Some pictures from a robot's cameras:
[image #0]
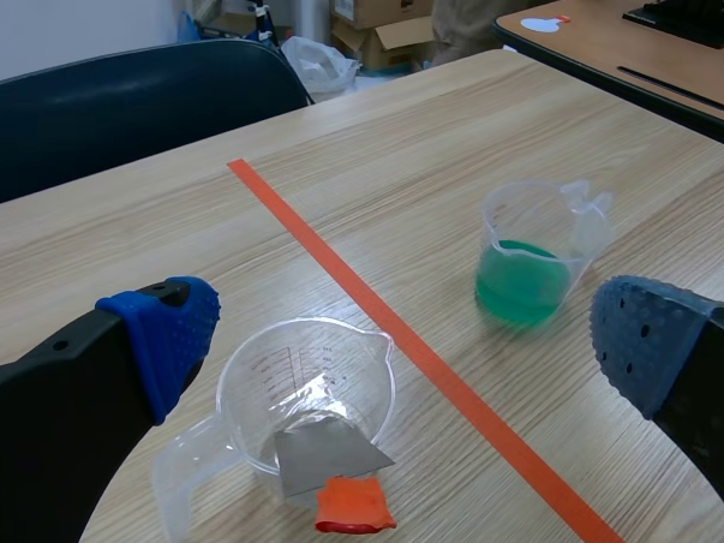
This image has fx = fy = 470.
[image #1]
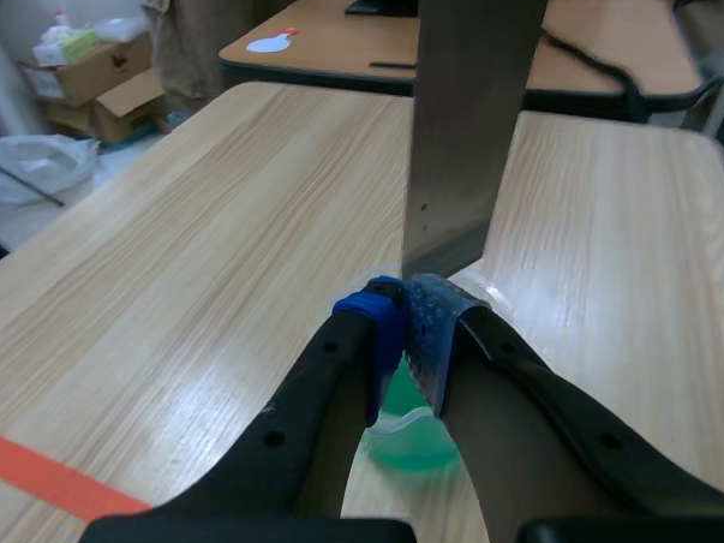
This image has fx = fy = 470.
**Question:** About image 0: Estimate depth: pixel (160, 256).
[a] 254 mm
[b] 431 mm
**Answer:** b

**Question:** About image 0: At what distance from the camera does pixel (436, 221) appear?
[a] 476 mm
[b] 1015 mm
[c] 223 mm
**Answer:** a

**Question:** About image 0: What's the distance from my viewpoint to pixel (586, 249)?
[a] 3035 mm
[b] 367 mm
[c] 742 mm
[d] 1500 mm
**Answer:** b

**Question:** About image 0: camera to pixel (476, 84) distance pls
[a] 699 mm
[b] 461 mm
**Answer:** a

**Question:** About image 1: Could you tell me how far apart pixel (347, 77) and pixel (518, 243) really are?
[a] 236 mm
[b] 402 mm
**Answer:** b

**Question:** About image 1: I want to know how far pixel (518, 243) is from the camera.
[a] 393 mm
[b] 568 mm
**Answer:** a

